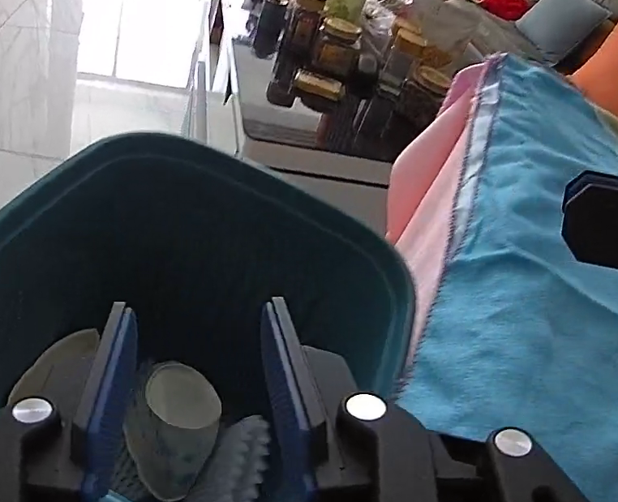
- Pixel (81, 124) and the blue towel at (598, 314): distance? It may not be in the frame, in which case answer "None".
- Roughly 56.0 inches.
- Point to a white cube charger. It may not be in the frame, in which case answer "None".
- None
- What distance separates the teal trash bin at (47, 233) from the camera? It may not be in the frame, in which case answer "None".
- Roughly 8.6 inches.
